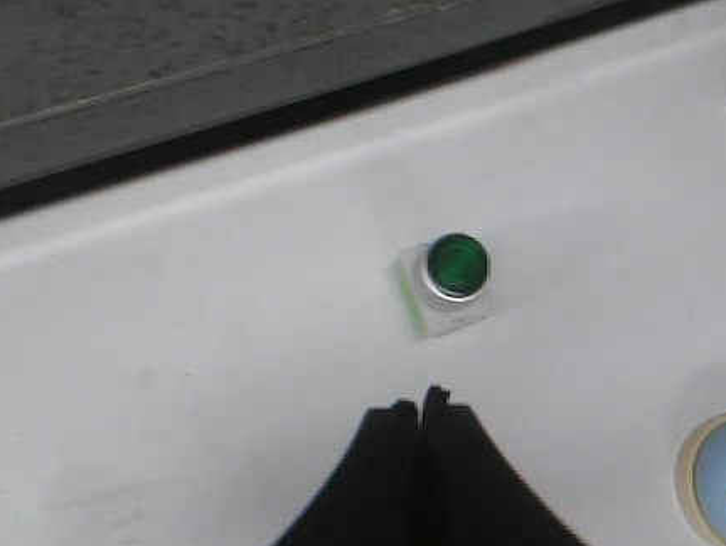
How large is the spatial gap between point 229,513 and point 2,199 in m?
0.170

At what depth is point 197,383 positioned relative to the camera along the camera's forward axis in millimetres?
366

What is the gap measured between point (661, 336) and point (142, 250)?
24.2 centimetres

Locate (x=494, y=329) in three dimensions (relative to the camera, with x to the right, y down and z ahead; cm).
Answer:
(6.1, 2.6, 38.2)

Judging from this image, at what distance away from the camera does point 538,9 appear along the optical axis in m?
0.336

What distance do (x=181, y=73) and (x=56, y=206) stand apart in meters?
0.118

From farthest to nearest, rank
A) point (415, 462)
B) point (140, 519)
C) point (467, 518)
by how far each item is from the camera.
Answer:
point (140, 519)
point (415, 462)
point (467, 518)

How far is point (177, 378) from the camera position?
1.199 ft

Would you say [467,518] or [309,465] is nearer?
[467,518]

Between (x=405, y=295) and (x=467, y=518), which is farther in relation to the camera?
(x=405, y=295)

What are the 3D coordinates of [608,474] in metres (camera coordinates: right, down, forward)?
(0.111, 0.091, 0.368)

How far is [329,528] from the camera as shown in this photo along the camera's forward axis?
0.280 feet

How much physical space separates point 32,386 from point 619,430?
257 mm

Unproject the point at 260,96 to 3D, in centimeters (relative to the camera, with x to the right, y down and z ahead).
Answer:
(-4.0, -6.9, 32.7)

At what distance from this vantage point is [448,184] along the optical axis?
393 millimetres

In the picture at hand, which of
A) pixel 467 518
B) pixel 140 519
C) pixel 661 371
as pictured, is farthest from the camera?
pixel 661 371

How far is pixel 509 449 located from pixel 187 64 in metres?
0.213

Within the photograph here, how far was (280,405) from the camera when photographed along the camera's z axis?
1.204ft

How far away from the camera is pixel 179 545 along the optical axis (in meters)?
0.350

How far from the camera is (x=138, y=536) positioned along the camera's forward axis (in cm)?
34.9

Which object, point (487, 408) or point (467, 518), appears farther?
point (487, 408)

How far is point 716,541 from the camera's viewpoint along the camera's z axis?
1.168 ft

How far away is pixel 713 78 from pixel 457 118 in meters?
0.136
